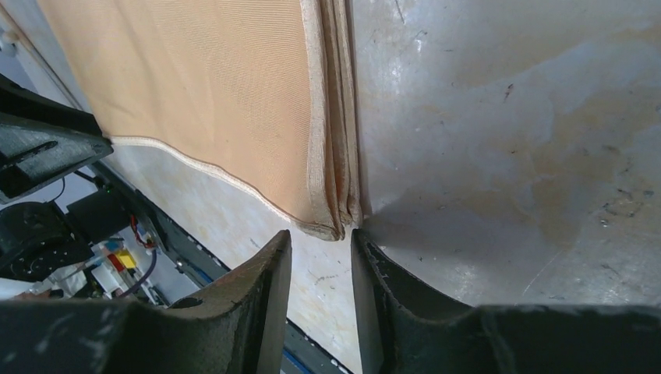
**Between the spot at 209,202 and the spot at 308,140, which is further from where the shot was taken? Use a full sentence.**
Seen from the camera, of the spot at 308,140 and the spot at 209,202 the further one is the spot at 209,202.

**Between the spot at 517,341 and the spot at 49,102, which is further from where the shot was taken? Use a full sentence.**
Seen from the camera, of the spot at 49,102 and the spot at 517,341 the further one is the spot at 49,102.

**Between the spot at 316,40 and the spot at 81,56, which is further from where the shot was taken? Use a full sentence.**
Seen from the camera, of the spot at 81,56 and the spot at 316,40 the further one is the spot at 81,56.

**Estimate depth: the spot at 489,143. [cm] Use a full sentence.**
The spot at 489,143 has a depth from the camera of 8.8 cm.

